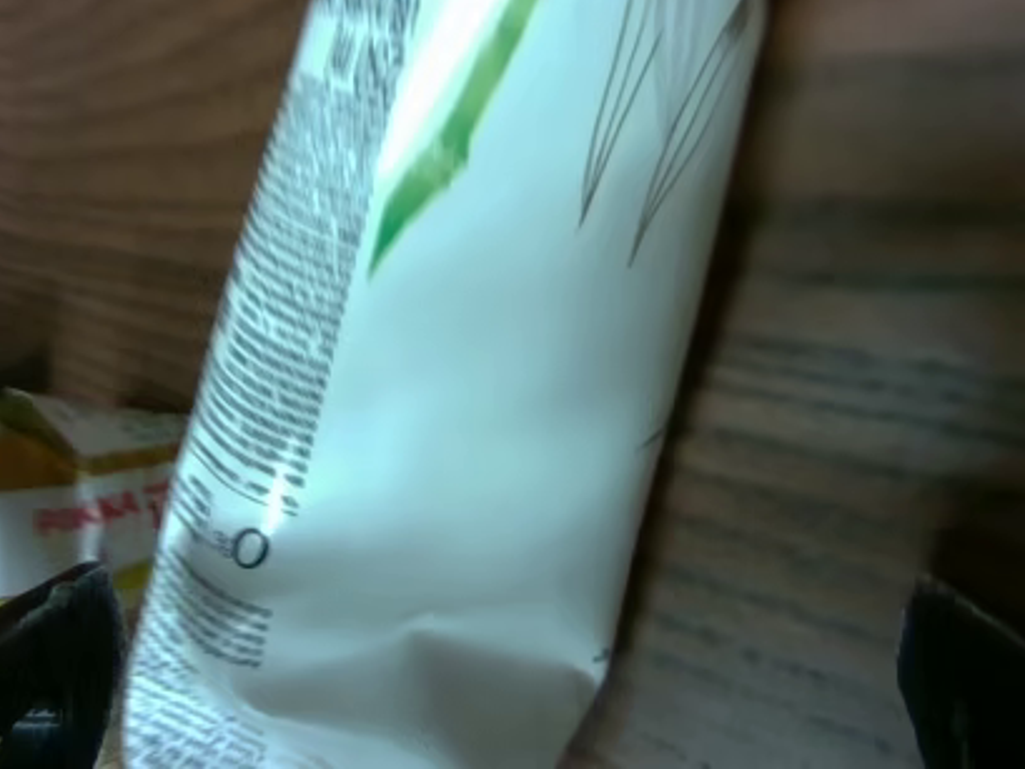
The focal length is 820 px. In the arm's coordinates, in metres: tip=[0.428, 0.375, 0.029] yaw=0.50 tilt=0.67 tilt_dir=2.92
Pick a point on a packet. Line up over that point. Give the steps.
Packet: pixel (459, 304)
Going straight down, the gripper lands at: (533, 594)
Offset right in the picture ≈ -0.001 m
Offset up in the picture ≈ 0.036 m
Picture right, in the arm's axes = (cos(yaw), sin(yaw)) = (cos(0.50), sin(0.50)) = (0.878, 0.479)
Picture up, in the arm's axes = (-sin(yaw), cos(yaw)) = (-0.479, 0.878)
Move = offset right × picture right + offset up × picture up = -0.001 × (0.878, 0.479) + 0.036 × (-0.479, 0.878) = (-0.018, 0.031) m
Goal = tip + move = (0.428, 0.375) + (-0.018, 0.031) = (0.410, 0.406) m
Length of the move = √((-0.018)² + 0.031²) = 0.036 m
Lined up before the move (within 0.02 m)? 0.036 ≥ 0.02, so no
